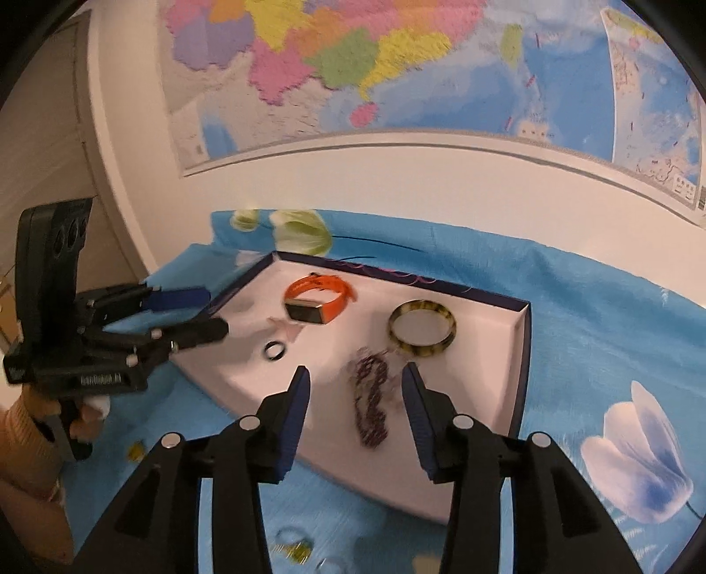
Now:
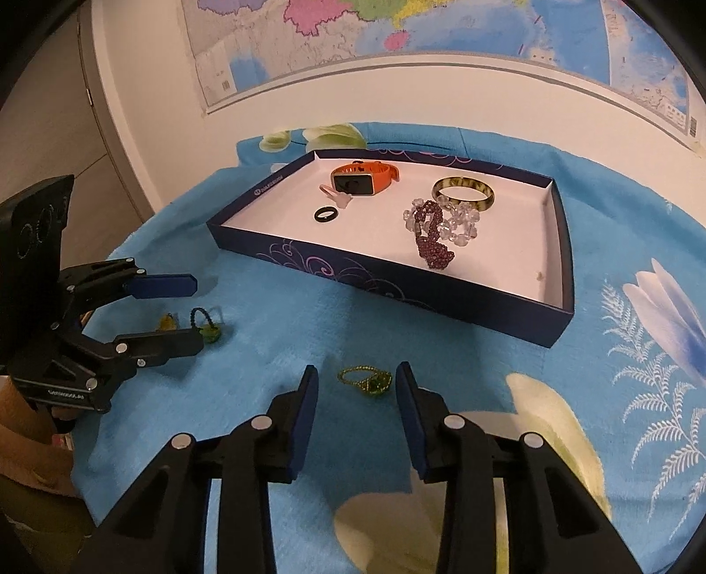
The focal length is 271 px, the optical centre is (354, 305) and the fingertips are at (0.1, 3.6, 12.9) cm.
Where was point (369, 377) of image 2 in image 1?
[295, 546]
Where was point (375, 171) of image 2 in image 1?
[331, 289]
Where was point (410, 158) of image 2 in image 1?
[369, 274]
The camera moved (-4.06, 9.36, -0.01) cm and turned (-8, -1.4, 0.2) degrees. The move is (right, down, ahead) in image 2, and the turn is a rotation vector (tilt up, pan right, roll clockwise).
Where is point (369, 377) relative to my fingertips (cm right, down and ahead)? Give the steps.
In image 1: (295, 546)
Lens distortion: too large to triangulate
Estimated depth ≈ 13.4 cm
Right of the camera = (x − centre x) × depth ÷ focal length = (369 − 354) × 13.4 ÷ 271 = 0.7 cm
Down from the camera = (y − centre y) × depth ÷ focal length = (377 − 305) × 13.4 ÷ 271 = 3.6 cm
Offset = (right, down, depth) − fingertips = (0.7, 3.6, 13.4) − (0.1, 3.6, 12.9) = (0.6, 0.0, 0.5) cm
Between the fingers? yes
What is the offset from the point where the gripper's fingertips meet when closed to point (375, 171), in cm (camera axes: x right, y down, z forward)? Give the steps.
In image 1: (331, 289)
Lens distortion: too large to triangulate
Estimated depth ≈ 28.2 cm
Right of the camera ≈ 2.4 cm
Down from the camera ≈ -15.3 cm
Offset = (right, down, depth) − fingertips = (2.4, -15.3, 28.2) − (0.1, 3.6, 12.9) = (2.3, -18.9, 15.3) cm
Between the fingers? no
